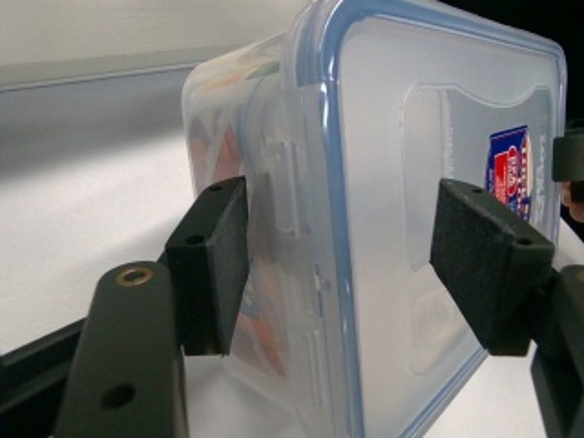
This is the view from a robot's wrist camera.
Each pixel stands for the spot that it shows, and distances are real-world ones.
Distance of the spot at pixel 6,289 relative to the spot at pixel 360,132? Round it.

0.12 metres

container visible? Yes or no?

yes

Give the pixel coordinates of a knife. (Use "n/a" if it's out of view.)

n/a

